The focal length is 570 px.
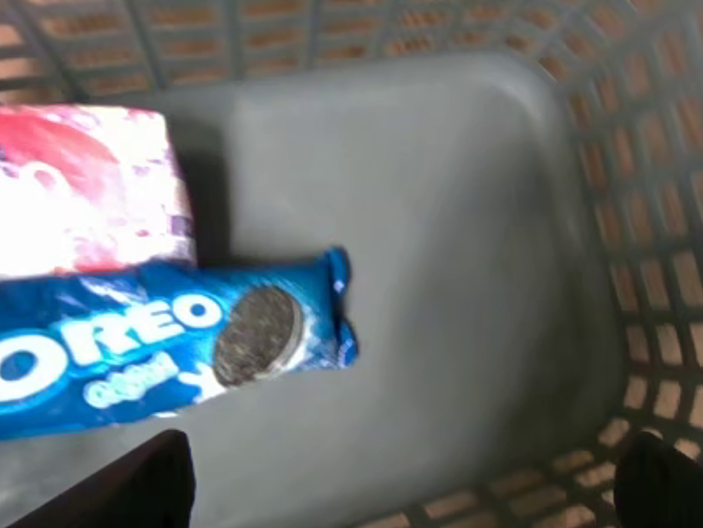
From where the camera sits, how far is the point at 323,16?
256 mm

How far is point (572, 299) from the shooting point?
31.8 centimetres

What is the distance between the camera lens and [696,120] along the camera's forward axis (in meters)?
0.240

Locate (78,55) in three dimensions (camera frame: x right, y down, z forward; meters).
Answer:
(-0.112, -0.086, 0.243)

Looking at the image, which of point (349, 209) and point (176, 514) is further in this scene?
point (349, 209)

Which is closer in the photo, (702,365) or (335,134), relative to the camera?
(702,365)

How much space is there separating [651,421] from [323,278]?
0.607 ft

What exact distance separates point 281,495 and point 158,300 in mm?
121

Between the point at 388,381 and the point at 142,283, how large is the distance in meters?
0.133

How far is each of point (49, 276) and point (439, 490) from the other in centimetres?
20.6

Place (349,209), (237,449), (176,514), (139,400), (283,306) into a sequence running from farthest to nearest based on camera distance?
(349,209) > (237,449) > (283,306) > (139,400) > (176,514)

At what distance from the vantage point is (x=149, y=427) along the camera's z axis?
0.282 metres

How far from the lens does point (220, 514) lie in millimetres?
281

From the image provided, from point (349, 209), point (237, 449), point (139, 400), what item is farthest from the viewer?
point (349, 209)

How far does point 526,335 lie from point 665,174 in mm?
111

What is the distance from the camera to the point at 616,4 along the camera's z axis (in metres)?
0.261

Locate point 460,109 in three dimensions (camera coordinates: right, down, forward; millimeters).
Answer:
(63, -88, 322)

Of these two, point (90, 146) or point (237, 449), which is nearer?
point (90, 146)

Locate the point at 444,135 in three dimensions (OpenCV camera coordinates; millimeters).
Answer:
(53, -72, 319)

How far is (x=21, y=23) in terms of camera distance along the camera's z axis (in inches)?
8.51

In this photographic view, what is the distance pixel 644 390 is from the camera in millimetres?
296

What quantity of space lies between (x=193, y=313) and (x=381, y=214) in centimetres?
11.8

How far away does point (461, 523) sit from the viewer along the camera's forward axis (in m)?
0.260
